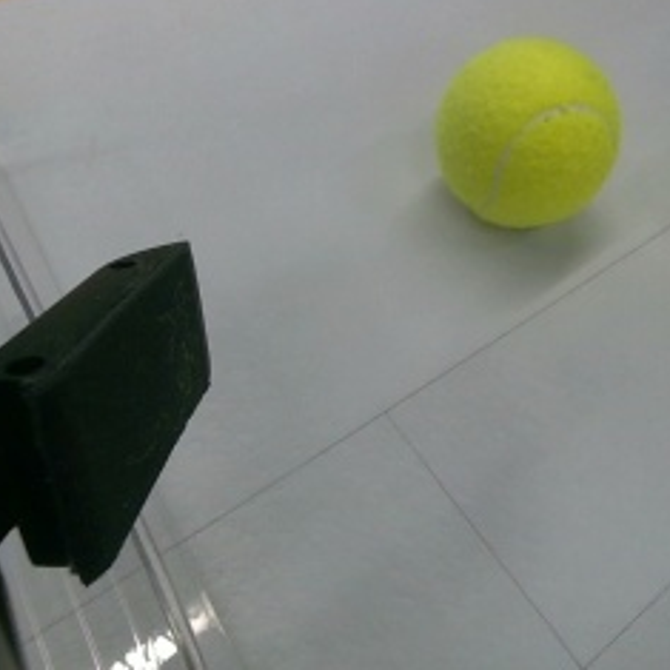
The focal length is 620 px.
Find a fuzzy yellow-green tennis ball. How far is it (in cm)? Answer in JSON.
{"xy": [528, 109], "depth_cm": 19.6}
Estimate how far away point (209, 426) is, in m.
0.19
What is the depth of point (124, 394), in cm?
7.6
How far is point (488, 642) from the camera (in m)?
0.17
